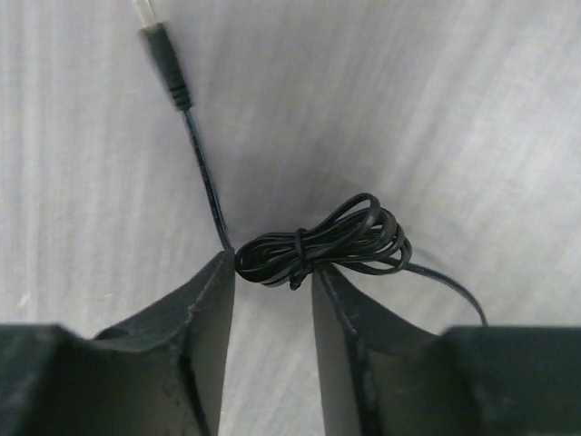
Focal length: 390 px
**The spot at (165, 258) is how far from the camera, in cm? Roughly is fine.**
17

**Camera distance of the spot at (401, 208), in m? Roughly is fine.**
0.14

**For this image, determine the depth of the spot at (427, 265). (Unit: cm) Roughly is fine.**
14

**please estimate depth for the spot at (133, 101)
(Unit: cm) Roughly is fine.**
14

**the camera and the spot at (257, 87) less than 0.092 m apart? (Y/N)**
N

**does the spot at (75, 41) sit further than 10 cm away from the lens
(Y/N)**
Y

